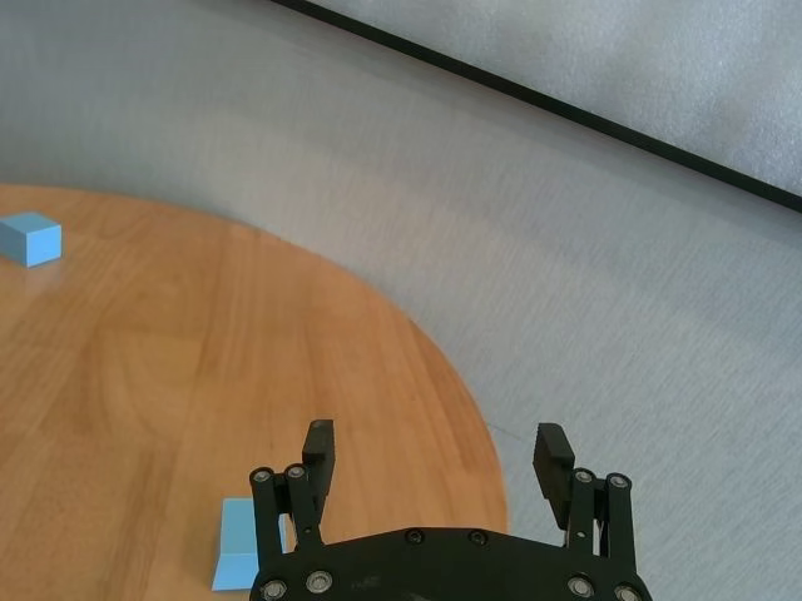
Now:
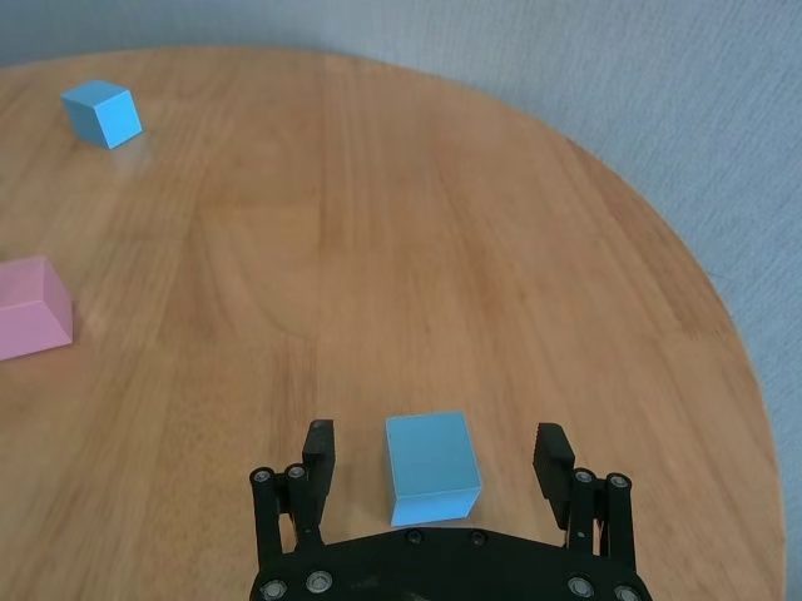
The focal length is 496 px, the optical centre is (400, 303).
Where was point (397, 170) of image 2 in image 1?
[272, 323]
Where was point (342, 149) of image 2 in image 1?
[231, 300]
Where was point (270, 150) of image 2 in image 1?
[170, 291]
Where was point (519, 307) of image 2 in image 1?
[346, 437]
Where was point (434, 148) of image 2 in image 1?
[305, 310]
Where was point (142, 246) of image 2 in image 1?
[41, 351]
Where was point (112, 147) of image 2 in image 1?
[29, 265]
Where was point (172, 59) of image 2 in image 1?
[99, 203]
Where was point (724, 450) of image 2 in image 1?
hidden
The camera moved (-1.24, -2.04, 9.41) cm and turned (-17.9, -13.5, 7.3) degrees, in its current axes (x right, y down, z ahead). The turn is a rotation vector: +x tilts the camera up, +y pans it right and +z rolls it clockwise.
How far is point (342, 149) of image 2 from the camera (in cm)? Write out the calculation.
In image 1: (231, 300)
Lens distortion: small
With the camera's turn undone = (231, 300) rotated by (17.9, 13.5, -7.3) degrees = (341, 158)
Shift in y = 158 - 149 = 9 px, too small to triangulate
Depth ≈ 35.8 cm
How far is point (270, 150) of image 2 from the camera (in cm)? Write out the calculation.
In image 1: (170, 291)
Lens distortion: small
With the camera's turn undone = (170, 291) rotated by (17.9, 13.5, -7.3) degrees = (284, 159)
Shift in x = 284 - 270 = 14 px
Pixels from centre = 284 - 400 = -116 px
Depth = (focal length × move right - pixels from centre × move ahead) / shift = (496 × (-1.24) - (-116) × 9.41) / 14 = (-615.04 - (-1091.56)) / 14 = 476.52 / 14 = 34.0 cm
